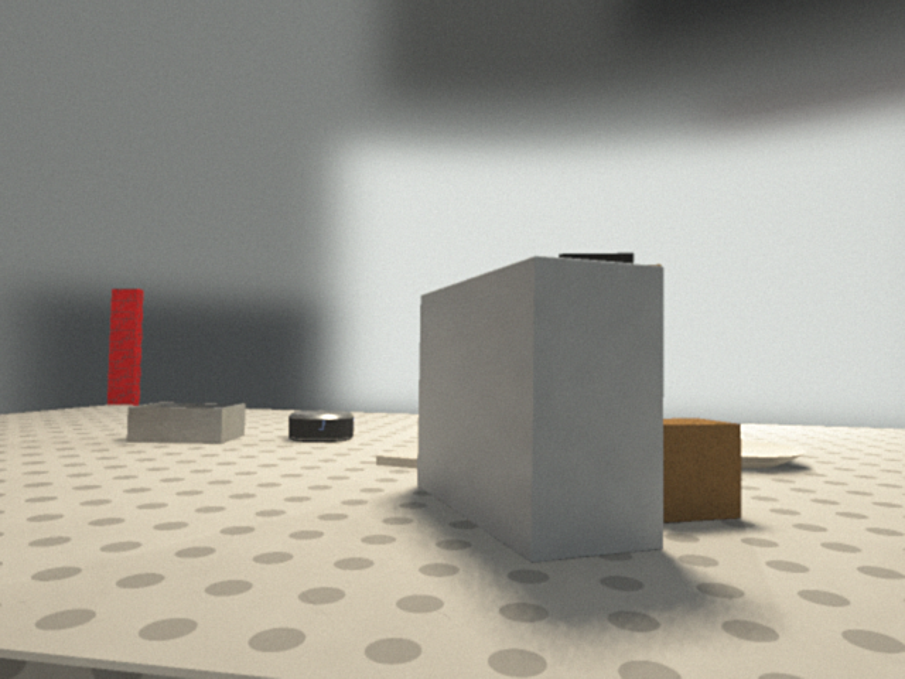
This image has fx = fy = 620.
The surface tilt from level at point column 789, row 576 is 0°.
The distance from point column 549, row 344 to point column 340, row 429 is 51.3 cm.
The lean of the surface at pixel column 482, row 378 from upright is 0°.
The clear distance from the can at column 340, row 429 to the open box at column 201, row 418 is 6.7 cm.
